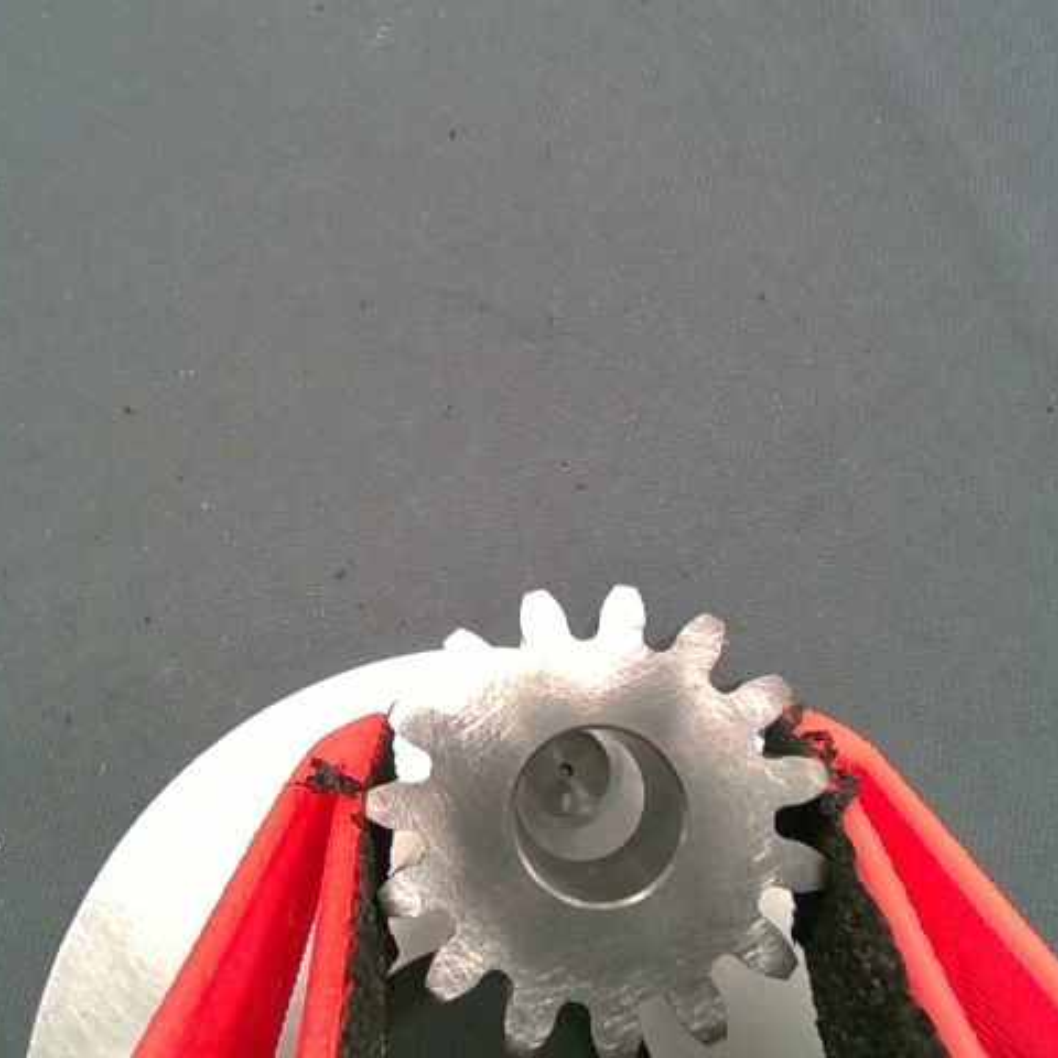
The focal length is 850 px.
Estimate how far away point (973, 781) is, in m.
0.134
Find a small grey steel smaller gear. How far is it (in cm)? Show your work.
Position in the image: (596, 805)
Edge pixels: (429, 980), (782, 680)
Size in pixels = sqrt((782 - 429)^2 + (980 - 680)^2) = 463 px
Real size: about 4.0 cm
Depth = focal length * real size / size in pixels = 850 * 4.0 / 463 = 7.3 cm
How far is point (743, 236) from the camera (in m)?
0.148
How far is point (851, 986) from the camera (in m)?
0.070
